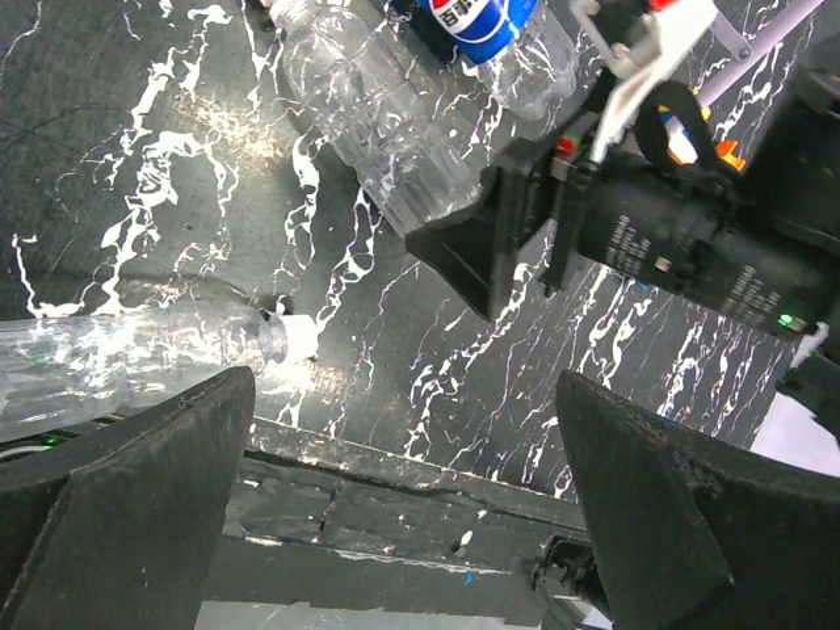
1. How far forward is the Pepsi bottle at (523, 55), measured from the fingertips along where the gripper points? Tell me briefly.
Roughly 29.1 centimeters ahead of the tips.
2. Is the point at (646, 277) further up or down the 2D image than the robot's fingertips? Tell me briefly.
The point at (646, 277) is further up in the 2D image.
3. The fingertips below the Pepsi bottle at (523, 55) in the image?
Yes.
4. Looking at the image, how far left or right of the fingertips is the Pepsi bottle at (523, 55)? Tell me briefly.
Around 8.0 centimeters right.
